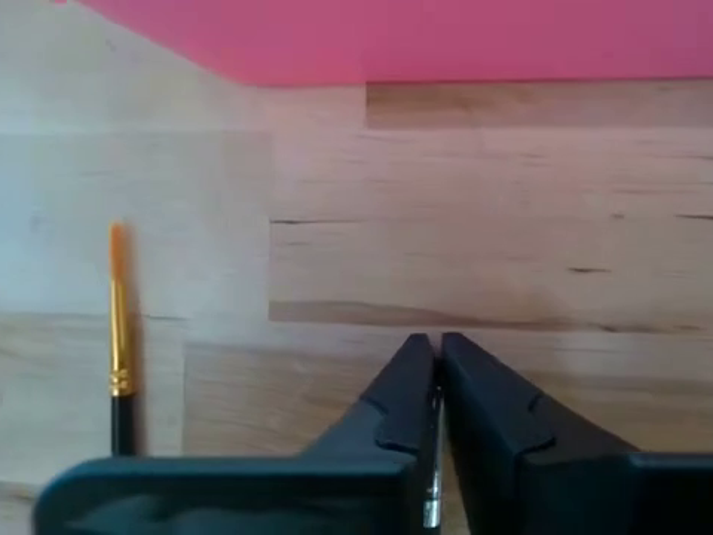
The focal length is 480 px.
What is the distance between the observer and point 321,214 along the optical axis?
116 millimetres

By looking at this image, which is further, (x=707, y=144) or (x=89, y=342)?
(x=89, y=342)

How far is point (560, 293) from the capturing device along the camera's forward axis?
0.10 metres

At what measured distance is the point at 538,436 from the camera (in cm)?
5.9

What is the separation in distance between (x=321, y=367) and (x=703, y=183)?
0.314 feet

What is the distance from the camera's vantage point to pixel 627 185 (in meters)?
0.10

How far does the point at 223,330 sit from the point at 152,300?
0.066 ft

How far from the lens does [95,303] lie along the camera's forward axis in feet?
0.42

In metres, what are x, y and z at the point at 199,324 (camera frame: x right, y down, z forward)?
(-0.038, 0.014, 0.122)

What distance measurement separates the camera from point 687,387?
9.9cm

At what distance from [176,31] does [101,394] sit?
89 mm

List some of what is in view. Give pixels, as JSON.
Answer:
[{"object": "thin paintbrush", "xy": [430, 498]}]

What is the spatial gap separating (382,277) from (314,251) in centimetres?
1.8

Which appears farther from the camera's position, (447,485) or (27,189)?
(27,189)

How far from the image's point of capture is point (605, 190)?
10.3cm

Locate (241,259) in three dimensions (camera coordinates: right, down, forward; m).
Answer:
(-0.028, -0.002, 0.120)

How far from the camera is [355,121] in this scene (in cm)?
11.5
